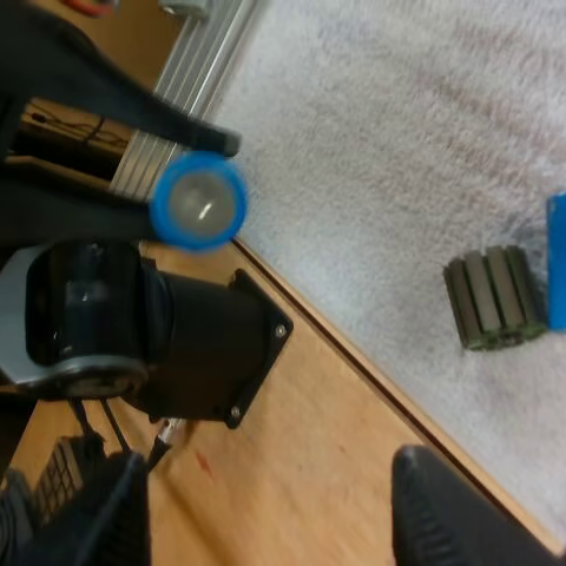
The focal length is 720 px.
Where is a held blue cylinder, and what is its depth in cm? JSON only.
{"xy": [198, 201], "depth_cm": 17.9}
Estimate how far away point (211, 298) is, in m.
0.47
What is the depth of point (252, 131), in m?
0.56
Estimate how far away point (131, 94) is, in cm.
18.3
